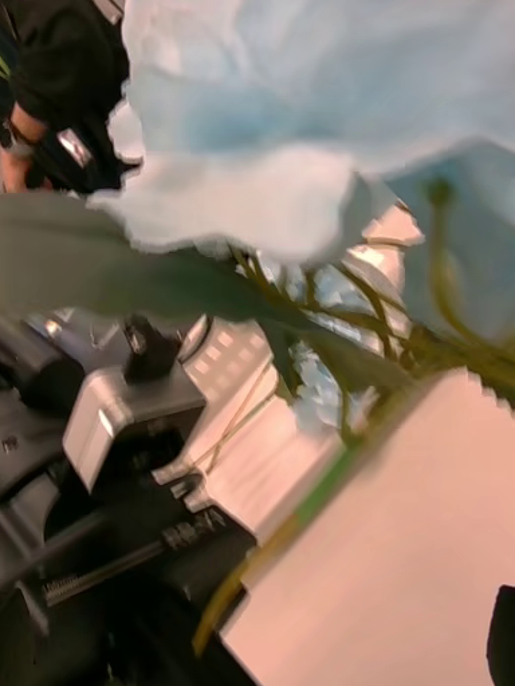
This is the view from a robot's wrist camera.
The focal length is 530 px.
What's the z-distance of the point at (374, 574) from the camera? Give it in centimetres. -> 46.2 cm.
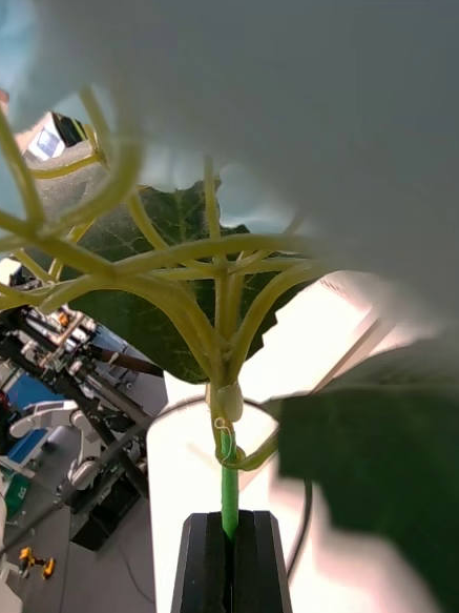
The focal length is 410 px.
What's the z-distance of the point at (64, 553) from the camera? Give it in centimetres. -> 279.5 cm.
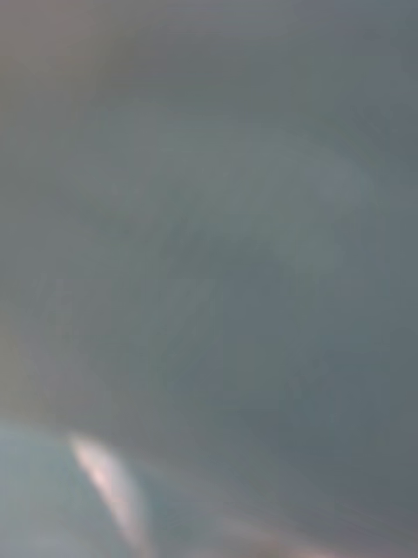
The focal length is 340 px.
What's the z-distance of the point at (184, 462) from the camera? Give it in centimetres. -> 17.0 cm.
